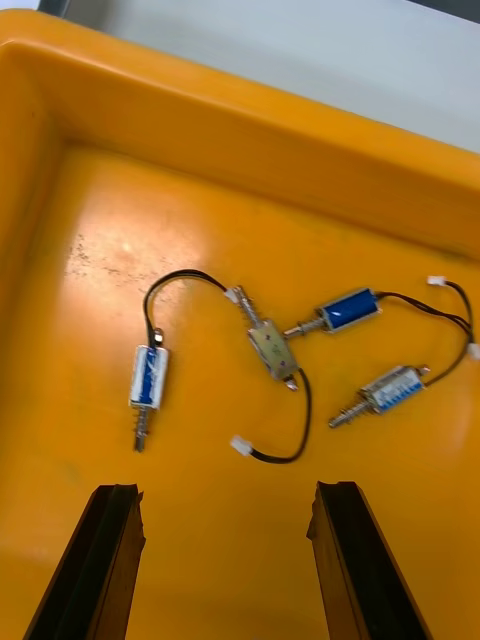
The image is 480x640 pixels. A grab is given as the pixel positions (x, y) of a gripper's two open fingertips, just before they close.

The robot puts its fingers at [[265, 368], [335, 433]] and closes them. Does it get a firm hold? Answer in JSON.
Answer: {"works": false, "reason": "slips"}

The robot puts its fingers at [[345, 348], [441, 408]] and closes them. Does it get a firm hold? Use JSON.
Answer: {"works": true}

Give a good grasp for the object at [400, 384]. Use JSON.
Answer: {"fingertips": [[348, 373], [388, 427]]}

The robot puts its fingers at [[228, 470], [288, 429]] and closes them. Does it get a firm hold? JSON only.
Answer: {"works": false, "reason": "misses"}

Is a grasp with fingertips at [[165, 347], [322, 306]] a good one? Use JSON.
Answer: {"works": false, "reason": "blocked"}

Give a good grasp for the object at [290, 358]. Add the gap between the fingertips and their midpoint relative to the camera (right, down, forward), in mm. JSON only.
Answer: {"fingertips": [[230, 365], [277, 290]], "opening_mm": 47, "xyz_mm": [13, 9, 210]}

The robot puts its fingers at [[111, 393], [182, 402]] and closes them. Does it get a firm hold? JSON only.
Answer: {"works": true}

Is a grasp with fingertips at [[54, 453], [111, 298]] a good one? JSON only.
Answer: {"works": false, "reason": "misses"}

